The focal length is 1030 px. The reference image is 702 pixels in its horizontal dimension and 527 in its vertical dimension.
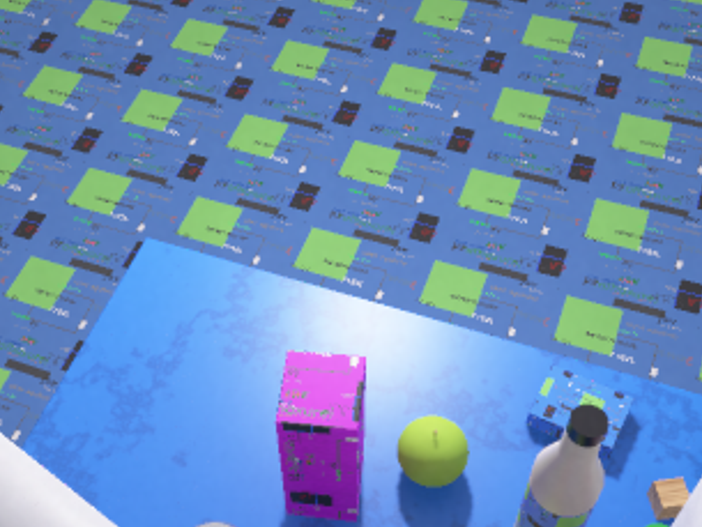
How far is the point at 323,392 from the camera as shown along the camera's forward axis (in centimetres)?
88.6

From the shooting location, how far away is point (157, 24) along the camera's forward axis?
251.5 centimetres

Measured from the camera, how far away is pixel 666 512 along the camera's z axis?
1004 millimetres

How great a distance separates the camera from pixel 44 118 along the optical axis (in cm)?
231.8

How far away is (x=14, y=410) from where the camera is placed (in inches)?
72.75

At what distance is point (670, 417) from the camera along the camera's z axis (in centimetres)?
108.8

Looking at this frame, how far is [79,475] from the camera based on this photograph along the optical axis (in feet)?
3.42

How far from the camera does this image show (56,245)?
2090mm
